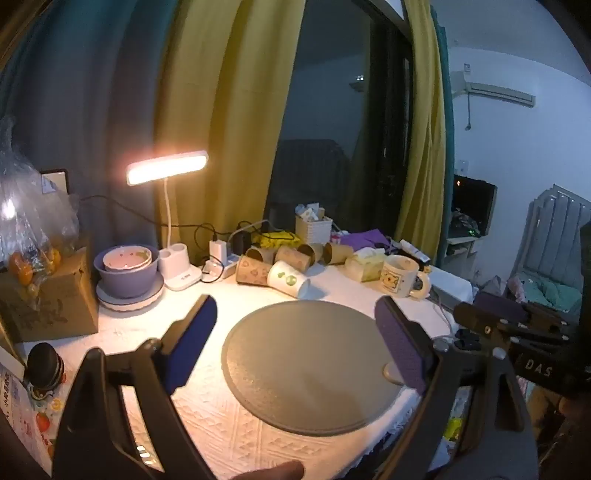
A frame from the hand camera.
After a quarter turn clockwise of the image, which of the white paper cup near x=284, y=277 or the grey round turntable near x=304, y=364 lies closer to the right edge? the white paper cup
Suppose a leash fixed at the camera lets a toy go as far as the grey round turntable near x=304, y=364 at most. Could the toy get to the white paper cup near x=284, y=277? no
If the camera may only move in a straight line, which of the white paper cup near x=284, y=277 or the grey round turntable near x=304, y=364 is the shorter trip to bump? the grey round turntable
